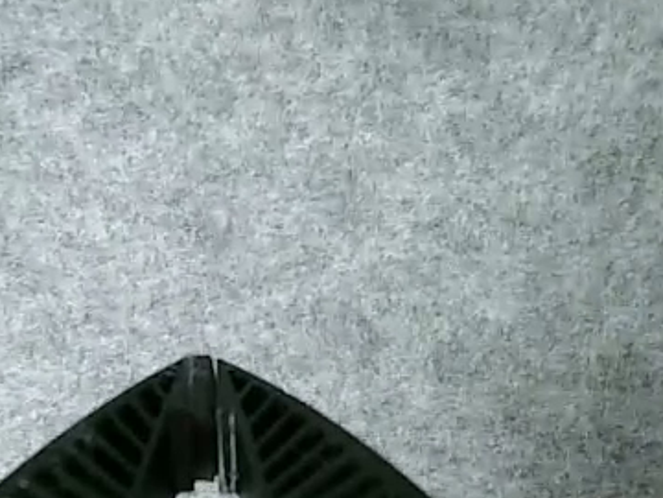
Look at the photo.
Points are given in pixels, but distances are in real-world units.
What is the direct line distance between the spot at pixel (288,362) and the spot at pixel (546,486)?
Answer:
Around 84 millimetres.
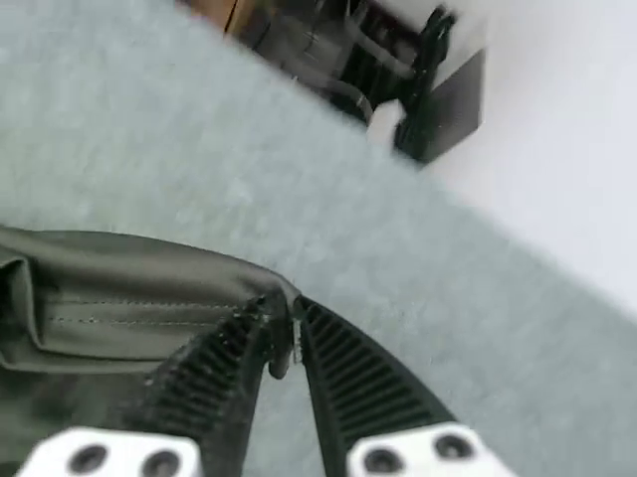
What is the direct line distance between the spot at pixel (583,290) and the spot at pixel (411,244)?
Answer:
Around 173 millimetres.
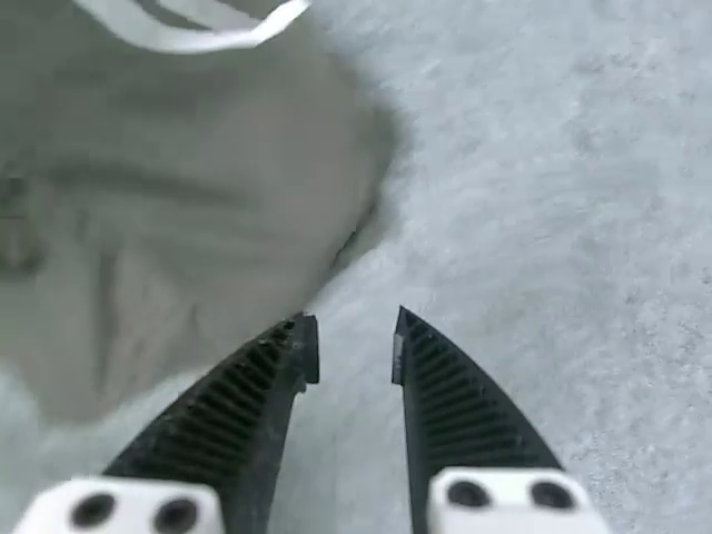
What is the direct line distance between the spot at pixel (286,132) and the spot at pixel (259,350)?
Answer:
Around 129 millimetres.
